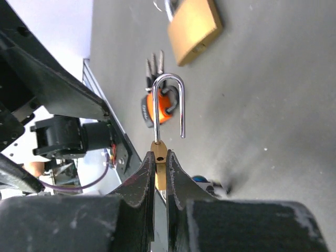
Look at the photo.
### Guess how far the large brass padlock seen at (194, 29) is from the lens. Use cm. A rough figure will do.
20

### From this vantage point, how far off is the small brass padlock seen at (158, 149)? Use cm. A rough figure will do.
15

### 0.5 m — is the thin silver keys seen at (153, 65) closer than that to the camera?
Yep

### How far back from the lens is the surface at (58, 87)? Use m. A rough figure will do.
0.14

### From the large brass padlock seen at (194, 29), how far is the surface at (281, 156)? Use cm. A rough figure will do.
14

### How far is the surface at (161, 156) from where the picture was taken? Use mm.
134

